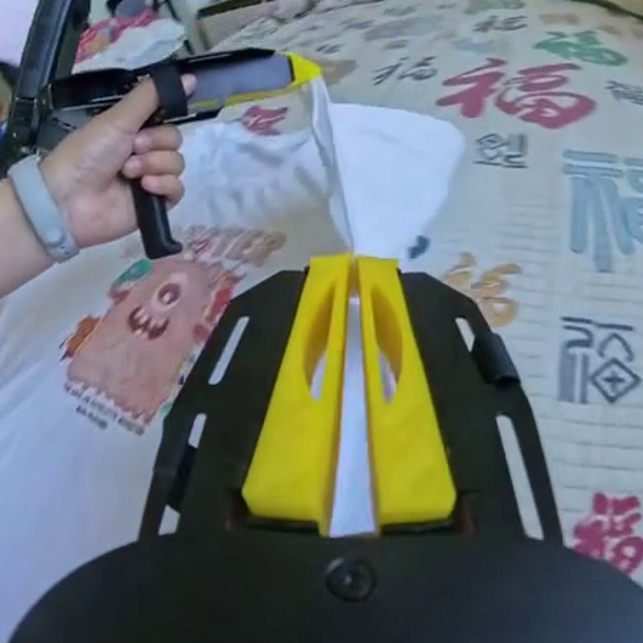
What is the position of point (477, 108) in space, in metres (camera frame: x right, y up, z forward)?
(0.198, 0.271, 0.441)

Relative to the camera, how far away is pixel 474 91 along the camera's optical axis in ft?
1.542

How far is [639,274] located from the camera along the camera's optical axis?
0.828 ft

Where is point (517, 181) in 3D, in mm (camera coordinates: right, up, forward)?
(192, 135, 347)

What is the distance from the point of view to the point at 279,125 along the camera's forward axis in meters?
0.557

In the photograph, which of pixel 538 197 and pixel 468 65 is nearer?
pixel 538 197

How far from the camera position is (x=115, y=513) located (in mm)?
282

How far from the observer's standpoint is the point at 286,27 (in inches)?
37.81

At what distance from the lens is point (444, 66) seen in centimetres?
54.1

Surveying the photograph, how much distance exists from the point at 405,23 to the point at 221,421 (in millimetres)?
971

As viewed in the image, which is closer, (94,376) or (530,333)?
(530,333)

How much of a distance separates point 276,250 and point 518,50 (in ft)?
1.796

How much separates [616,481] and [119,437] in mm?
364

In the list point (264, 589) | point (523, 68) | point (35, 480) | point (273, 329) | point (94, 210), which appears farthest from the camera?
point (523, 68)

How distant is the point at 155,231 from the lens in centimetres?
24.5

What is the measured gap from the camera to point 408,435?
0.071m

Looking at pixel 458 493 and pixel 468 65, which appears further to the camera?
pixel 468 65

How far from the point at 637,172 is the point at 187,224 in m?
0.515

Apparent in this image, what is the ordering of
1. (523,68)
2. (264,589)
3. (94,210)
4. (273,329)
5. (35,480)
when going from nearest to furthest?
(264,589)
(273,329)
(94,210)
(35,480)
(523,68)

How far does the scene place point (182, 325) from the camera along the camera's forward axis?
36.9 cm

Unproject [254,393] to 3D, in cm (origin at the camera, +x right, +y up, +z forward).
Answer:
(-1.4, -1.5, 8.0)

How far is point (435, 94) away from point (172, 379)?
0.492 metres

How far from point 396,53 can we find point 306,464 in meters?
0.767
